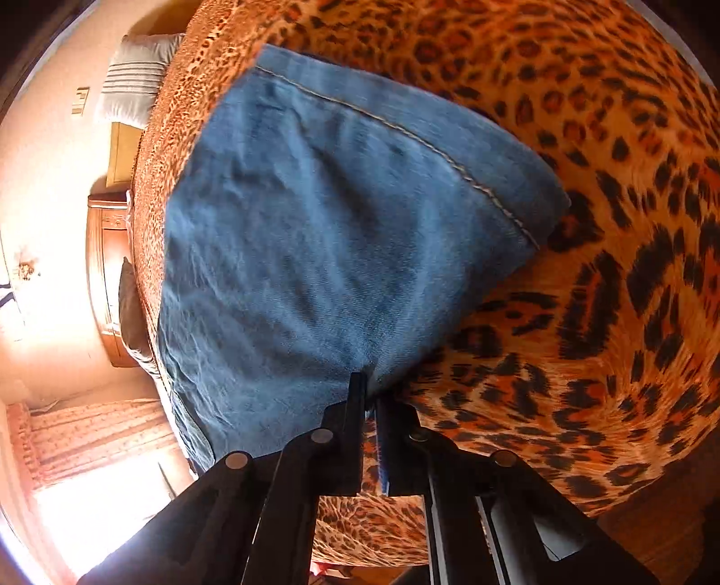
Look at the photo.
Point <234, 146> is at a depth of 140 millimeters.
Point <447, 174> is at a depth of 77 millimeters.
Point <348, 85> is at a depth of 89 millimeters.
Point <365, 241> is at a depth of 100 millimeters.
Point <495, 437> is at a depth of 95 millimeters.
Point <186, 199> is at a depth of 176 millimeters.
